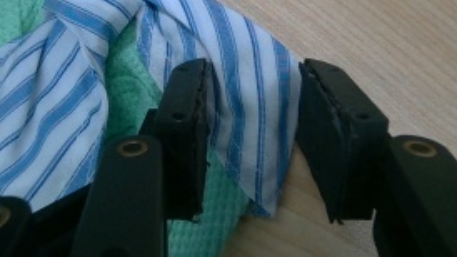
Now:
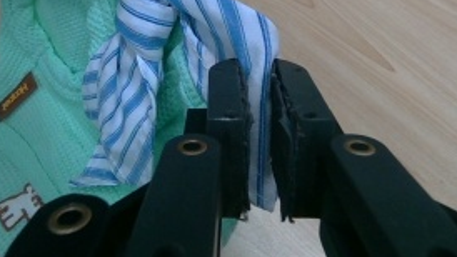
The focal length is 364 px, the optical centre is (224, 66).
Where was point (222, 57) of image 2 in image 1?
moved
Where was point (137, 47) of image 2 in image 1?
moved
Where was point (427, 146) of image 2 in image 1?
out of view
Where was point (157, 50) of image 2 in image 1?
moved
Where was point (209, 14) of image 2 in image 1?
moved
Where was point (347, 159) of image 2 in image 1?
on the gripper
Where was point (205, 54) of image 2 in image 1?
moved
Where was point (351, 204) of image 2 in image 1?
on the gripper
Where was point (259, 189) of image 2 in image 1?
on the gripper
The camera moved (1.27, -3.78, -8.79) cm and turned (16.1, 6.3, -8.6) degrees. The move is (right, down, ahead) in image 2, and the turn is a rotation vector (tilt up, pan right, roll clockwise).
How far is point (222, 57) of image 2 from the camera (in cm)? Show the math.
Same point in image 1: it moved, so can't triangulate
Estimated depth ≈ 9.1 cm
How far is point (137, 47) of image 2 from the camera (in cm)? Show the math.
Same point in image 1: it moved, so can't triangulate
Estimated depth ≈ 9.7 cm
